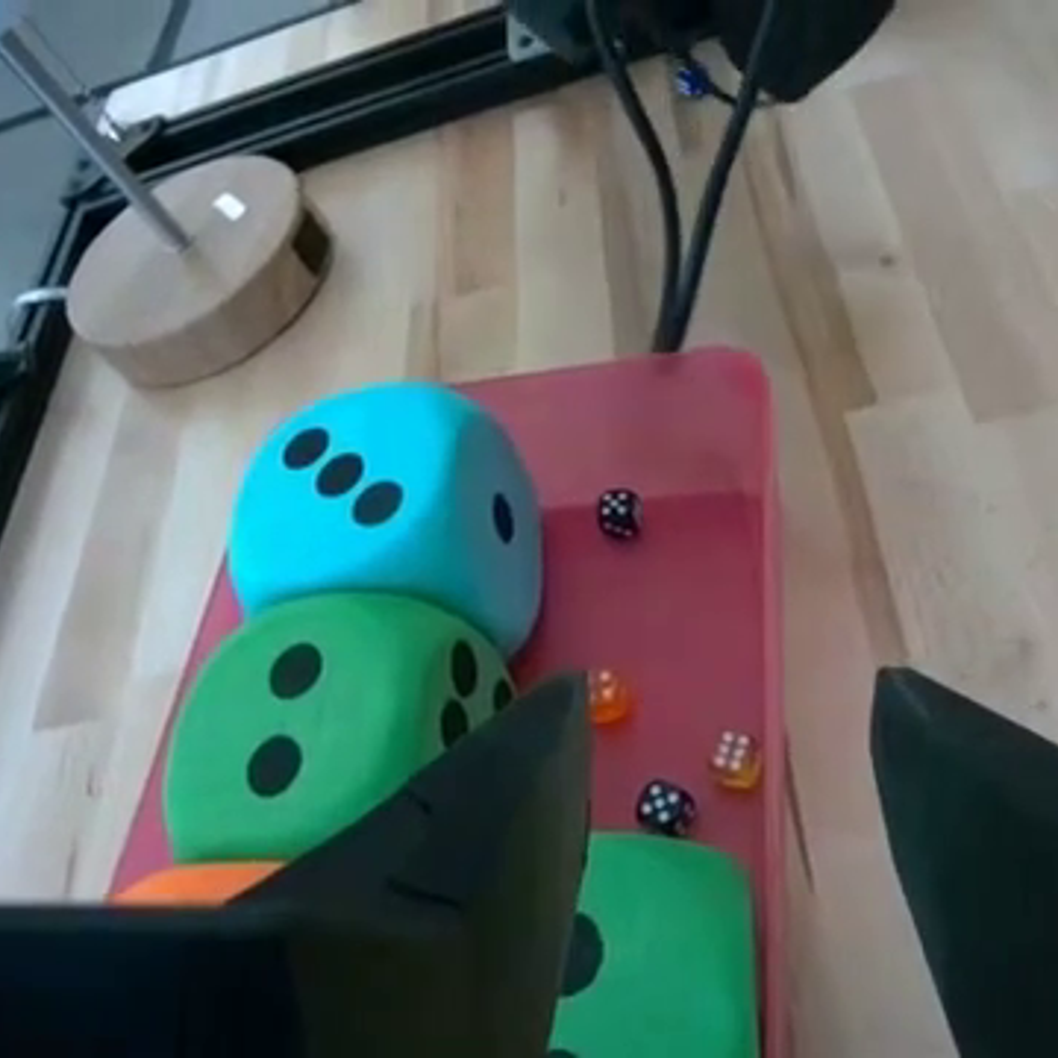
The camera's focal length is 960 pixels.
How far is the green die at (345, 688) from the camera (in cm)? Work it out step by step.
True size ~ 9.1 cm
Edge pixels: (166, 823), (446, 613)
Size in pixels = sqrt((446 - 166)**2 + (823 - 613)**2) = 350 px
Depth = focal length * true size / size in pixels = 960 * 9.1 / 350 = 25.0 cm
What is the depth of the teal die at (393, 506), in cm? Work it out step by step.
True size ~ 10.0 cm
Edge pixels: (241, 482), (540, 530)
Size in pixels = sqrt((540 - 241)**2 + (530 - 482)**2) = 303 px
Depth = focal length * true size / size in pixels = 960 * 10.0 / 303 = 31.7 cm
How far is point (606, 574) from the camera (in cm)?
35.3
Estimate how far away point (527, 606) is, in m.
0.325
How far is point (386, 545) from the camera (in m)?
0.280
